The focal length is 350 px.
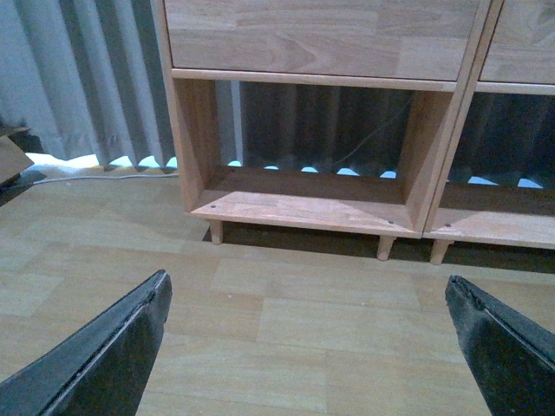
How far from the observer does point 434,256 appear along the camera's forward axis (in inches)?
35.82

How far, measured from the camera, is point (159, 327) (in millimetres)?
93

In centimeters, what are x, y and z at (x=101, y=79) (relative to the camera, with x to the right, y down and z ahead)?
(-54.5, -41.6, 106.6)

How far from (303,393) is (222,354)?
177 millimetres

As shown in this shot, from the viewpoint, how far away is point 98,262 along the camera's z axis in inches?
35.71

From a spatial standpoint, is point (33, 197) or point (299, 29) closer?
point (299, 29)

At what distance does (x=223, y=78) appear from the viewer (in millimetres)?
680

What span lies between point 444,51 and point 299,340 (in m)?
0.616

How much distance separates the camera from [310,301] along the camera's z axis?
80.8 cm

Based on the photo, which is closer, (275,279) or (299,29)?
(299,29)

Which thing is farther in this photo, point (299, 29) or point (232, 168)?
point (232, 168)

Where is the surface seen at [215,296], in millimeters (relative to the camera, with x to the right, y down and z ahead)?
(-146, 198, 817)

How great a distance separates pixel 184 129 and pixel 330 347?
1.879 feet

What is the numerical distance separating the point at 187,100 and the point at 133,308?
2.538ft

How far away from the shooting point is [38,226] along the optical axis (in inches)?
40.51

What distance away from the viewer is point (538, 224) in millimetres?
868

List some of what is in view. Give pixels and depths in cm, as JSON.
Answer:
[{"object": "wood floor", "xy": [286, 321], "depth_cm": 76.1}, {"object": "grey curtain", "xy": [96, 78], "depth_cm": 106.9}]

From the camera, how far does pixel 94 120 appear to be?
3.712 ft
